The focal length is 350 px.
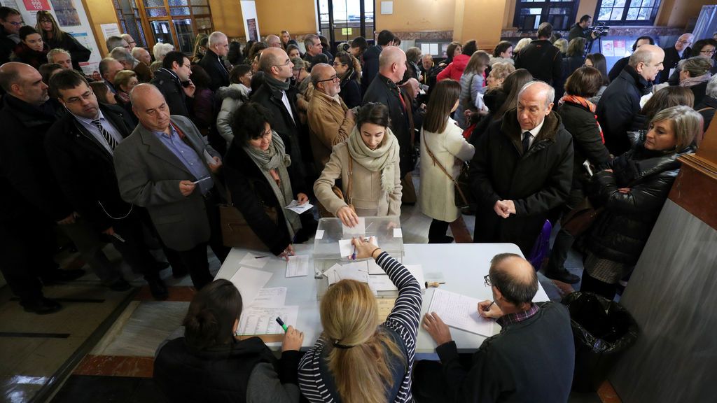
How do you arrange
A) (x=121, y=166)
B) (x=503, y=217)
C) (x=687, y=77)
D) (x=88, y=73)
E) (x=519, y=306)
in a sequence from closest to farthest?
(x=519, y=306)
(x=121, y=166)
(x=503, y=217)
(x=687, y=77)
(x=88, y=73)

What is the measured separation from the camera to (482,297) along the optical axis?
183cm

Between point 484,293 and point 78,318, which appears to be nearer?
point 484,293

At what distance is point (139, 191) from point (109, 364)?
1293 millimetres

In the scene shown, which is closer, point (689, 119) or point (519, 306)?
point (519, 306)

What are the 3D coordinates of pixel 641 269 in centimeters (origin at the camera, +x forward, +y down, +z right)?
(195, 38, 159)

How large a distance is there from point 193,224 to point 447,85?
2.08m

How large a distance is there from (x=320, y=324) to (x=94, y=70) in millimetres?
6309

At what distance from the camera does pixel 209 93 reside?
12.4 feet

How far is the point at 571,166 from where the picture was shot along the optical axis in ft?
7.56

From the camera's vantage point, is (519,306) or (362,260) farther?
(362,260)

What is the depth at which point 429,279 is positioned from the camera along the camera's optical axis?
1.95 metres

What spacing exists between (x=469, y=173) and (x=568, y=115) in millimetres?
870

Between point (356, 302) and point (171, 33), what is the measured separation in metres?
11.2

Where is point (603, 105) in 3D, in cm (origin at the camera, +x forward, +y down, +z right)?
(315, -88, 224)

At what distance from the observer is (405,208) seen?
3.97 m

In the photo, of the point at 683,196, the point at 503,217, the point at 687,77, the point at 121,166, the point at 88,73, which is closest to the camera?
the point at 683,196

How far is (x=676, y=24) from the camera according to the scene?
9.62 m

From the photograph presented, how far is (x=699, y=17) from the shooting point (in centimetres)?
767

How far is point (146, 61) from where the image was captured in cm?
541

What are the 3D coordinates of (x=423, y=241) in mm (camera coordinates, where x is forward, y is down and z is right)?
(3369, 392, 637)

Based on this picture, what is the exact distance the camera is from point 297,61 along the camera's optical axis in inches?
177

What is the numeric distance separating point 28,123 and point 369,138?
2351 millimetres
